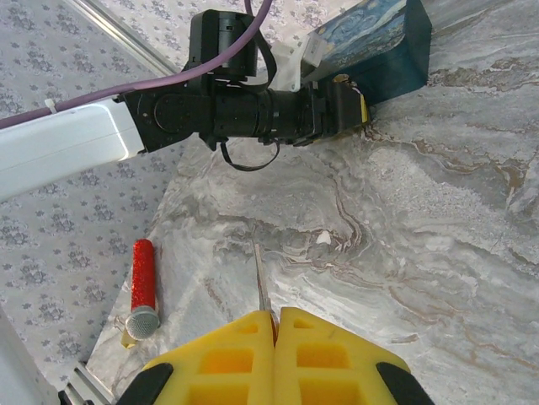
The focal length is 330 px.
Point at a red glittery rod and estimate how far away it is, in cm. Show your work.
Pixel: (143, 287)
Endpoints: (132, 274), (154, 274)
Apparent span = 154 - 132 = 22 px
Physical span: about 3.9 cm
Depth = focal length * physical span / apparent span = 330 * 3.9 / 22 = 58.5 cm
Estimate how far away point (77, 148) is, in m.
0.283
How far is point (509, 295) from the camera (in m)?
0.248
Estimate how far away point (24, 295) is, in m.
0.650
